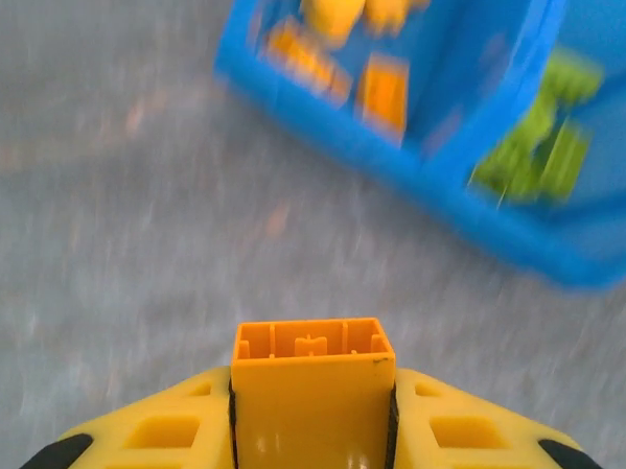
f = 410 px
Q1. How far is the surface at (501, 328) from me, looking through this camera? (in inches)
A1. 12.8

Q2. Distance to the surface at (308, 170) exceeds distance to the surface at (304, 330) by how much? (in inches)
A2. 8.2

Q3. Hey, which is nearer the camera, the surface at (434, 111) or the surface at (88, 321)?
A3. surface at (88, 321)

